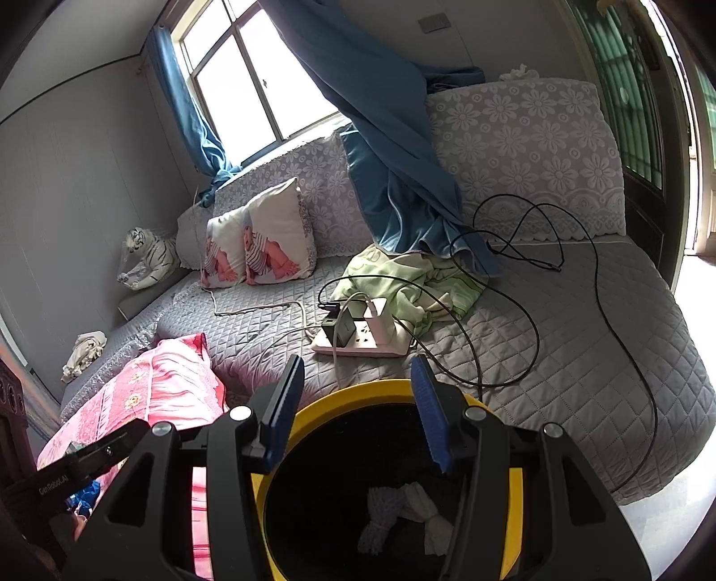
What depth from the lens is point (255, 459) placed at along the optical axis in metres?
0.060

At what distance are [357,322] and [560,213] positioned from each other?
0.602m

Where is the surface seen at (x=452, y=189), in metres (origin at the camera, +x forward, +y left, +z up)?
(0.616, -0.232, 0.249)

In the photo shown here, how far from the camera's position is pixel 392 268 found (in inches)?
22.85

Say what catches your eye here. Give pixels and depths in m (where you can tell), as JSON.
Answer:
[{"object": "grey quilted sofa", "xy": [560, 349], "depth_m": 0.333}, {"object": "white power strip", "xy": [363, 335]}, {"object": "white tied plastic bag", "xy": [432, 519]}, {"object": "green cloth", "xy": [404, 302], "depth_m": 0.508}]

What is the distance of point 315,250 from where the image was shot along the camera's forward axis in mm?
1004

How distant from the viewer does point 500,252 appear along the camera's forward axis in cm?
64.0

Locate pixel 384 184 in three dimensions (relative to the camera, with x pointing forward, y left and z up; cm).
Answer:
(73.7, -7.6, 30.1)

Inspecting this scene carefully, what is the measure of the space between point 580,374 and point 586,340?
7.4cm

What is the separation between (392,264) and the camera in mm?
589

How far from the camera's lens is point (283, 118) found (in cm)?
147.5

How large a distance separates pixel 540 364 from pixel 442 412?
0.353 meters

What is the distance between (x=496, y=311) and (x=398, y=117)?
56.2 centimetres

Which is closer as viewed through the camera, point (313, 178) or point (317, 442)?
point (317, 442)

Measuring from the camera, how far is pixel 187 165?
2.009 metres

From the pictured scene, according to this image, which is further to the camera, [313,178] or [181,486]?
[313,178]

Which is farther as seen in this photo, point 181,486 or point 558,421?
point 558,421

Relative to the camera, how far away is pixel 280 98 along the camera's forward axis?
4.564ft
